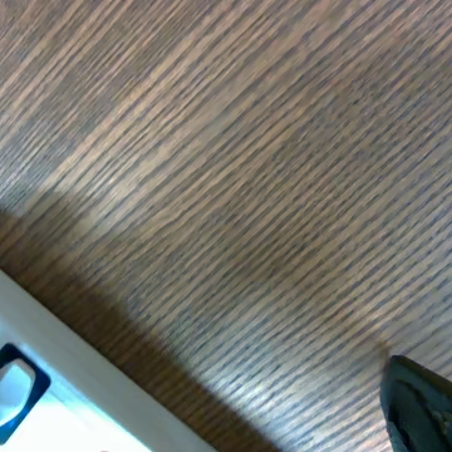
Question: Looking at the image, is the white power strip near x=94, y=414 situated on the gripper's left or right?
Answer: My answer: left.

